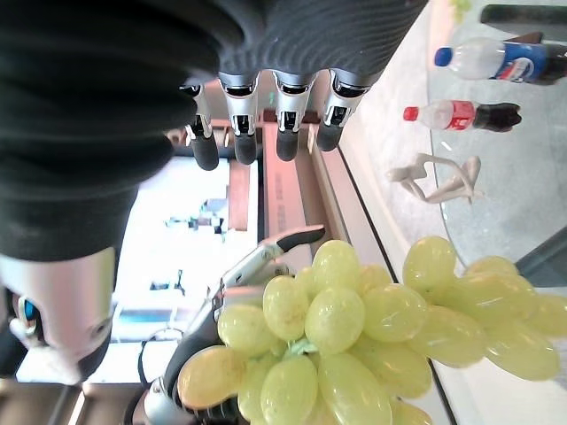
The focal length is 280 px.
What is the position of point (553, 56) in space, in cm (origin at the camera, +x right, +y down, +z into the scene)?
(43.7, -26.4, 42.4)

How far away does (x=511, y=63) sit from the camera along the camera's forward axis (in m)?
0.42

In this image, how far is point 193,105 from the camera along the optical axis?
0.05m

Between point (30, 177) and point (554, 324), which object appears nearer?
point (30, 177)

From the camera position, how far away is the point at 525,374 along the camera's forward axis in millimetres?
76

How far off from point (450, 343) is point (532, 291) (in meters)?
0.03

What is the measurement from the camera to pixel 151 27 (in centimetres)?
4.1

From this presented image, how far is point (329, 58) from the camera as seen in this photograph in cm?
7.4

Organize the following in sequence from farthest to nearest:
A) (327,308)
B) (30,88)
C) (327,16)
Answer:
(327,308) → (327,16) → (30,88)

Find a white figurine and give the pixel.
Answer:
[438, 176]

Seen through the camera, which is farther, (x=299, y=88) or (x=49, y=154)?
(x=299, y=88)

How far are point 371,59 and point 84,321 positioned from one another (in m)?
0.10

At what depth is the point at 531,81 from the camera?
1.473 feet

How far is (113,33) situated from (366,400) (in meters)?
0.12

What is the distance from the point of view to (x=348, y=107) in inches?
5.22

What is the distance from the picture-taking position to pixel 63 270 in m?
0.05

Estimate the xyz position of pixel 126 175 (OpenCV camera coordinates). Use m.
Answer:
(-0.025, -0.009, 0.049)
